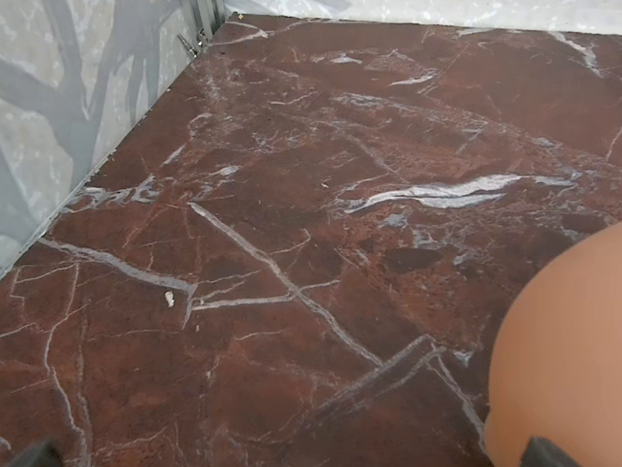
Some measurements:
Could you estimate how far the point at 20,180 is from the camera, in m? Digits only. 0.315
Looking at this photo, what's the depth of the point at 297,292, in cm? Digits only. 22.6
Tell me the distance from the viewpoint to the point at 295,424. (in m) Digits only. 0.186
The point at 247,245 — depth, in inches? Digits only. 9.7
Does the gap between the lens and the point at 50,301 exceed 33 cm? no
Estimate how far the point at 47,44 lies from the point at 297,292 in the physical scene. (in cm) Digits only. 25.4
